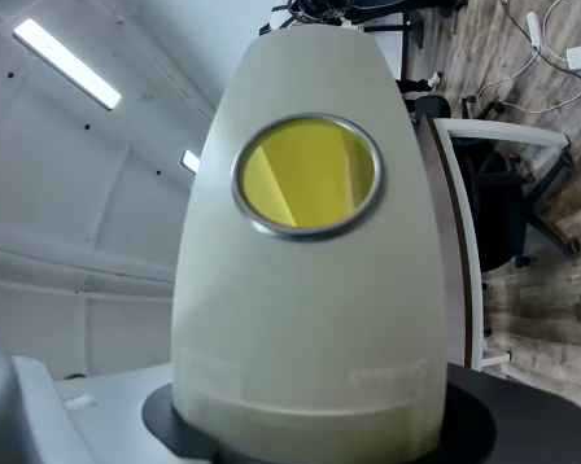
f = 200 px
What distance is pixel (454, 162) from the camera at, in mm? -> 524 mm
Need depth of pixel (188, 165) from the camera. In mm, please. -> 2308 mm
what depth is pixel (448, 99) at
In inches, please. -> 55.6 in
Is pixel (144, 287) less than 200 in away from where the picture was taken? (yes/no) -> yes
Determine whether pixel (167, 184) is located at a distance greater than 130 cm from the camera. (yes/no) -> yes
